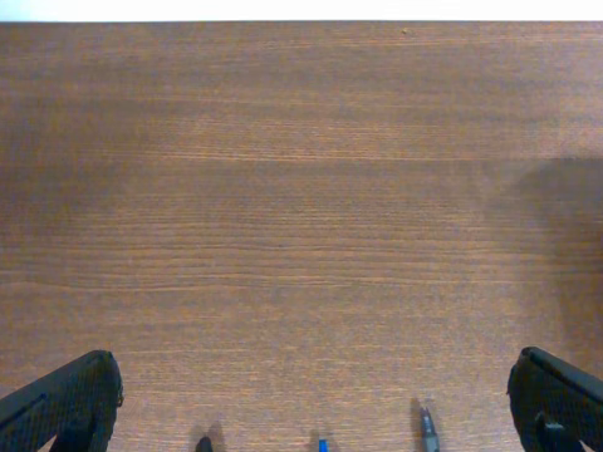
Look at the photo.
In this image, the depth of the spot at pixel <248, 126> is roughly 0.354 meters.
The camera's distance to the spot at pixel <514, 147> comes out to 0.341 meters.
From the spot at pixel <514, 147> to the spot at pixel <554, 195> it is 0.052 meters.
